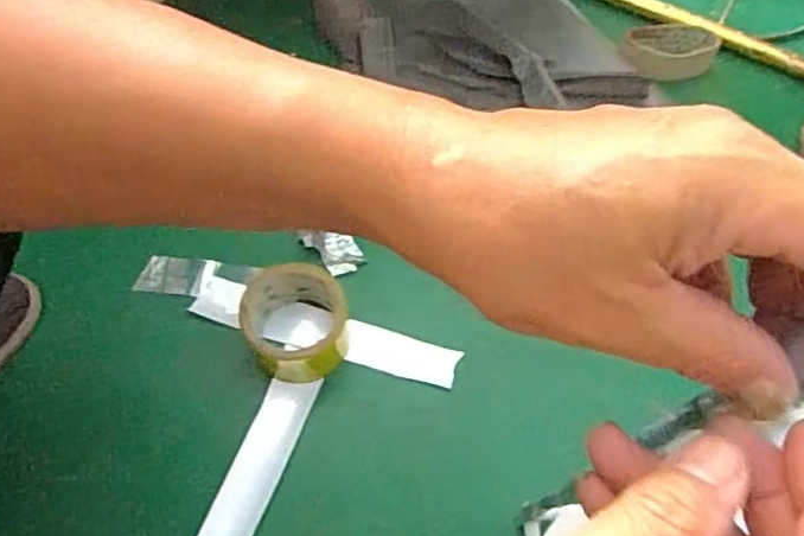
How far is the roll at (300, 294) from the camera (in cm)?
60.9
